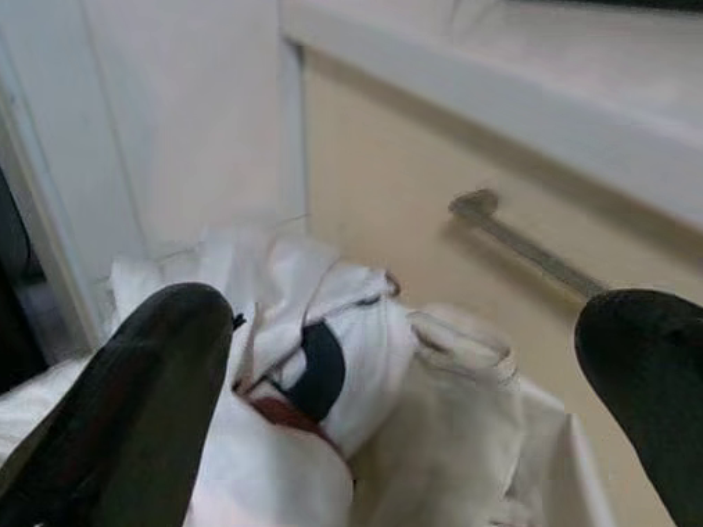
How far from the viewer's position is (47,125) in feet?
1.447

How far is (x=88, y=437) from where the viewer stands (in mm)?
61

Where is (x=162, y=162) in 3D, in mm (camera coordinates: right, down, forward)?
(-168, -89, 503)

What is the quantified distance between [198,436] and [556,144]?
0.833 feet

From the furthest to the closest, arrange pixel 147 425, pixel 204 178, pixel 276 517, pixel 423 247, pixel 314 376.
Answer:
pixel 204 178
pixel 423 247
pixel 314 376
pixel 276 517
pixel 147 425

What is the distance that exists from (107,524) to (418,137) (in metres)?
0.376

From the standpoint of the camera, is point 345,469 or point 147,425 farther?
point 345,469

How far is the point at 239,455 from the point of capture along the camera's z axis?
0.269 m

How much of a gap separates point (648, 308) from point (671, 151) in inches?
7.34

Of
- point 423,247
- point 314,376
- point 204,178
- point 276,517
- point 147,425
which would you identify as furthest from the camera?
point 204,178

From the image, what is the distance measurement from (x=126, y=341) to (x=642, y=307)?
0.252 ft

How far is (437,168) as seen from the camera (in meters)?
0.399

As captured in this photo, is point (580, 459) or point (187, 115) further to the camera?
point (187, 115)

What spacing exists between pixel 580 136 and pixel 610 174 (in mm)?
25

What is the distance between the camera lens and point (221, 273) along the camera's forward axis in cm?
36.2

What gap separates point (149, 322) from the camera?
0.083 m

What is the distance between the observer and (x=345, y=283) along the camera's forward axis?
357 mm

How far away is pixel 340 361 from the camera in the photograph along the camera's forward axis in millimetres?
327

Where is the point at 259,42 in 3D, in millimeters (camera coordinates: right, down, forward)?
(-80, -194, 497)

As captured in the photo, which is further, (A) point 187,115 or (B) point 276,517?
(A) point 187,115

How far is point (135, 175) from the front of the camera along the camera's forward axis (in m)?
0.496

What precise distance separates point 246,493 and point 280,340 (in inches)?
3.23

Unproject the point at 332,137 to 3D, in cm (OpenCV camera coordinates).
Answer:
(-1.8, -11.6, 52.4)
